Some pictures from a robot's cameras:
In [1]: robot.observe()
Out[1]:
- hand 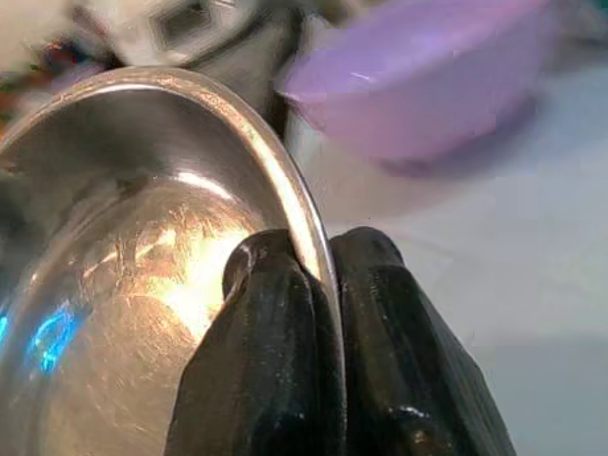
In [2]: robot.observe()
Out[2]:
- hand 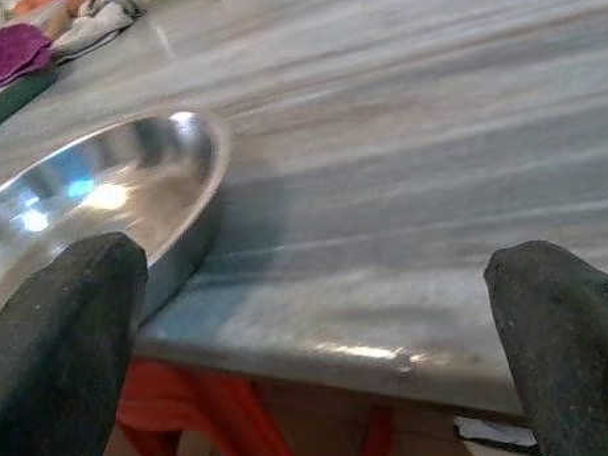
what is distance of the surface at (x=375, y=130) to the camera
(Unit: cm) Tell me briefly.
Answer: 22.6 centimeters, roughly.
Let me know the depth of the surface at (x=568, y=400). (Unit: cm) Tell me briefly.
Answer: That's 7.5 centimeters.
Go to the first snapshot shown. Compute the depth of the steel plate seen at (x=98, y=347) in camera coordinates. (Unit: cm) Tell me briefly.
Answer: 15.7 centimeters, roughly.
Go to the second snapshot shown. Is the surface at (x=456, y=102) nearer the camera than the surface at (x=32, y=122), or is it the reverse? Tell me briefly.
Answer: The nearer one is the surface at (x=456, y=102).
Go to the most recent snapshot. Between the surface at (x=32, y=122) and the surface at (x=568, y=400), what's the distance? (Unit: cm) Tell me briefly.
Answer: 51.7 centimeters or so.
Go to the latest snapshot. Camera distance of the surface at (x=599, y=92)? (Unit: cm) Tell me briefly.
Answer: Looks like 18.7 centimeters.
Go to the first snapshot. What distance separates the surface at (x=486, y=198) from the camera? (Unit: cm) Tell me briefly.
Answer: I'd say 25.5 centimeters.
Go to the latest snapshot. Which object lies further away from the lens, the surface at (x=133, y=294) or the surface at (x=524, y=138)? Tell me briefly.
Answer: The surface at (x=524, y=138) sits farther back.
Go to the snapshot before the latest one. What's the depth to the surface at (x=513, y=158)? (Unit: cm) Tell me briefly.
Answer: The surface at (x=513, y=158) sits about 27.0 centimeters away.
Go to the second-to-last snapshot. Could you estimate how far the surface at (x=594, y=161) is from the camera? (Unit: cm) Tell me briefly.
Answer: The depth is 23.9 centimeters.
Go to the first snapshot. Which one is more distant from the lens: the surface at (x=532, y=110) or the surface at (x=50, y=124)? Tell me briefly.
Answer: The surface at (x=532, y=110) is deeper.
